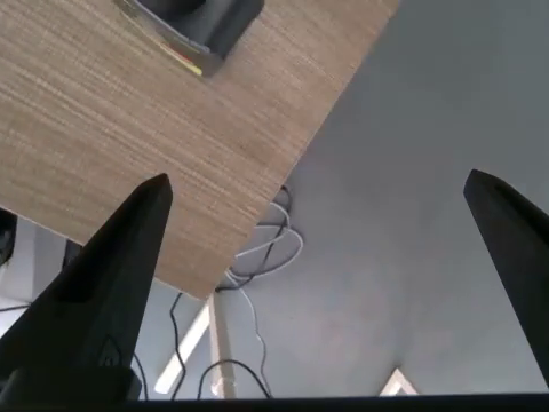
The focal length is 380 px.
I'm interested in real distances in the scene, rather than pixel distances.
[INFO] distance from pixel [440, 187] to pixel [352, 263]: 0.340m
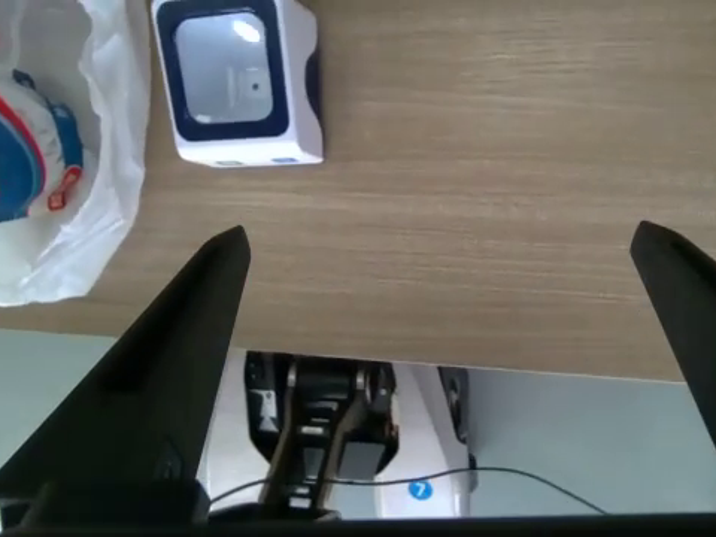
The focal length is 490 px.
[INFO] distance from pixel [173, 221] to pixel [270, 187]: 0.091m
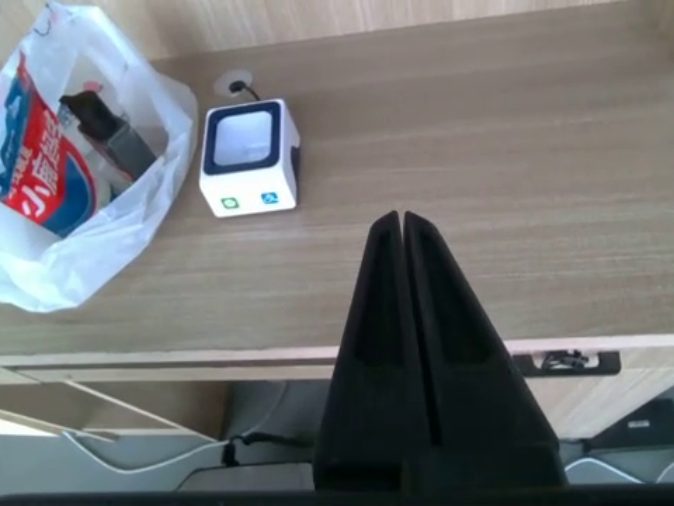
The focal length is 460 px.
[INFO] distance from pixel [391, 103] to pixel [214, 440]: 0.864m
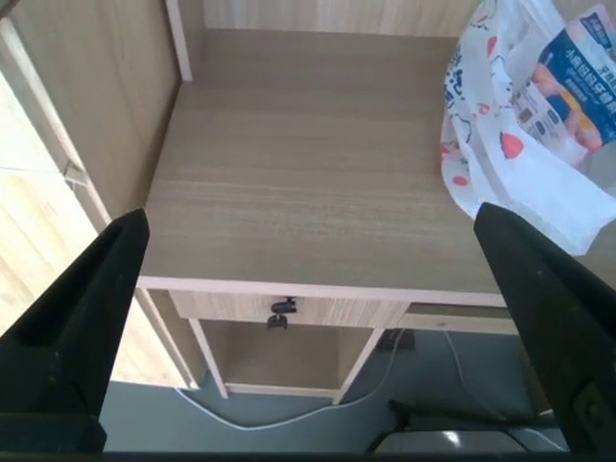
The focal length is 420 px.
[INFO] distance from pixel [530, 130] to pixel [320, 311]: 0.306m
